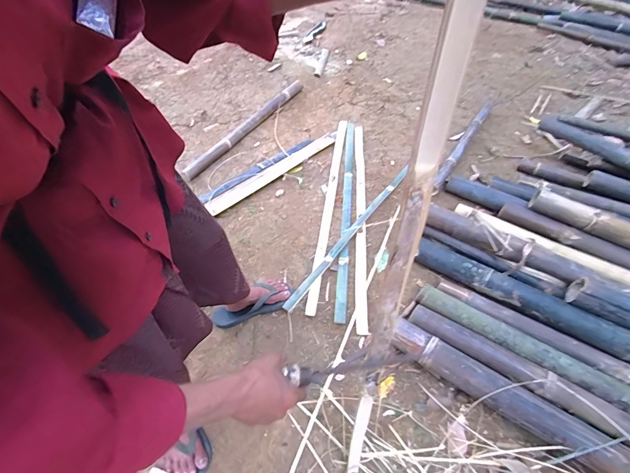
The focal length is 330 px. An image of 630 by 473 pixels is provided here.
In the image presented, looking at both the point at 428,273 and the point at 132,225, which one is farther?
the point at 428,273

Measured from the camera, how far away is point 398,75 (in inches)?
76.38

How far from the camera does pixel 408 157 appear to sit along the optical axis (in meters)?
1.520

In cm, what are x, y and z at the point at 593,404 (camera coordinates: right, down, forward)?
(70.1, 42.3, 83.5)

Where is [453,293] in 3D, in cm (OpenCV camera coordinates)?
(43.9, 18.1, 105.3)

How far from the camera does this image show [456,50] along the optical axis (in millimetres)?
278

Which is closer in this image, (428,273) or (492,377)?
(492,377)

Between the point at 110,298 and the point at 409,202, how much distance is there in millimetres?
372

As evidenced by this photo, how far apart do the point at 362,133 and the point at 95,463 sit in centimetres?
156.7

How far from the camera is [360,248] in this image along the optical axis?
1.202m

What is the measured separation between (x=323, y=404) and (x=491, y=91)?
191.4cm

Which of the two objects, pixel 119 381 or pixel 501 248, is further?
pixel 501 248

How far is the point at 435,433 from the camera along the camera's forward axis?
869 mm

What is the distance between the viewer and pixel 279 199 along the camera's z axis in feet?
4.623

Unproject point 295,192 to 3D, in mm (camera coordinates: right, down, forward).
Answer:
(-84, -191, 1429)

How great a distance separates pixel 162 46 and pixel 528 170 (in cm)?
161.0

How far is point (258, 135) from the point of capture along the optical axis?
1.622 m

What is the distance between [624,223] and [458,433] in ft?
2.879

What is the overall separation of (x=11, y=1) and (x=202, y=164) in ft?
4.704

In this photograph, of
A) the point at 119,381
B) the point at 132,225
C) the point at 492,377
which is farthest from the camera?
the point at 492,377

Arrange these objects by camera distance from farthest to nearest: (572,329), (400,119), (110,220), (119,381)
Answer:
(400,119) > (572,329) > (110,220) > (119,381)

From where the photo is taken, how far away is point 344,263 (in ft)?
3.862

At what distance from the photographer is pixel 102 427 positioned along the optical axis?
0.839ft
